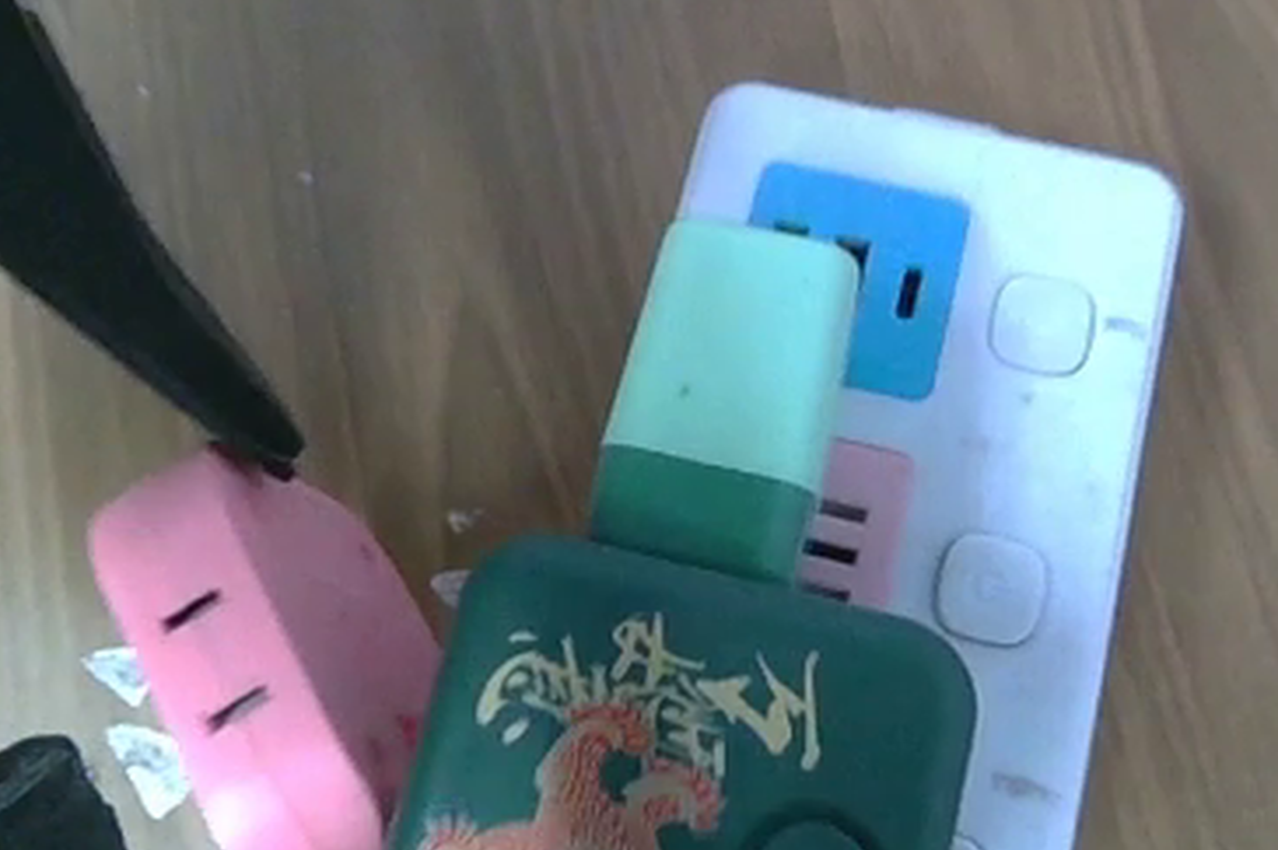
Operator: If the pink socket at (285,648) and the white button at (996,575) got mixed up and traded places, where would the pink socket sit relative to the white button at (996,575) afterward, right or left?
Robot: right
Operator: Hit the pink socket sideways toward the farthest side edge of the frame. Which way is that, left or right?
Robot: right
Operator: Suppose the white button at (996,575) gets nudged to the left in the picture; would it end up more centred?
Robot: yes
